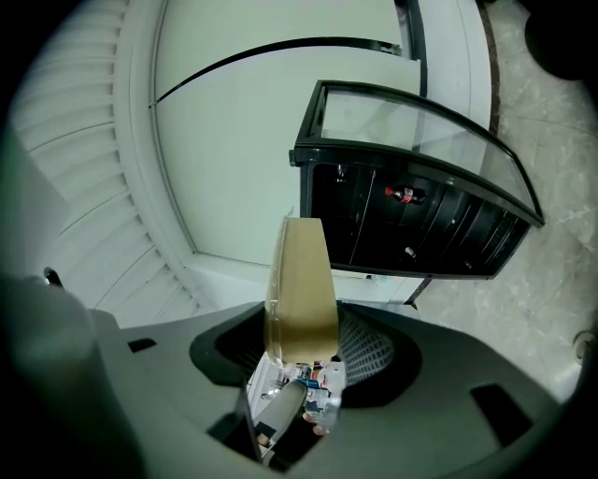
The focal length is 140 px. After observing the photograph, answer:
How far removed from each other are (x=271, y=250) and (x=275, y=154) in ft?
2.69

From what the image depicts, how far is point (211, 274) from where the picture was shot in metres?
1.47

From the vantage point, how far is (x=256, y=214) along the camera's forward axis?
1.11 meters

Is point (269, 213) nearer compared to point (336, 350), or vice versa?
point (336, 350)

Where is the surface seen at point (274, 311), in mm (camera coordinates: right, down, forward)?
(-19, 52, 91)

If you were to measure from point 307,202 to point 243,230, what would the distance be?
1.03 m

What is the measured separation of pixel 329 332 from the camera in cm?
8.3

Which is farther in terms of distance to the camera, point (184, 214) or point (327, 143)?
point (184, 214)

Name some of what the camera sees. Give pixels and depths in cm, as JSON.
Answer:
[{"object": "fridge", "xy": [401, 216], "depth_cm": 61.8}, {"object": "container", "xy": [302, 286], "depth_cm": 10.3}]

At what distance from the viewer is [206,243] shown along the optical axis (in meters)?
1.49

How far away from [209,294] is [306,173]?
7.619ft

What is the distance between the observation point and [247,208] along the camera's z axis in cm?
109.2

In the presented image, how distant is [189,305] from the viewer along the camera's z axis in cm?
183.5

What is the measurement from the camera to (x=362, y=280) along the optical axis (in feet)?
4.30

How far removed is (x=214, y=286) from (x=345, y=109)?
6.940 ft

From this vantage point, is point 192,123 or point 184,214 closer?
point 192,123

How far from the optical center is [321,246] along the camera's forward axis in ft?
0.41

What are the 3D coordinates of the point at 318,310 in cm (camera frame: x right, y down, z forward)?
(1.1, 5.2, 9.3)
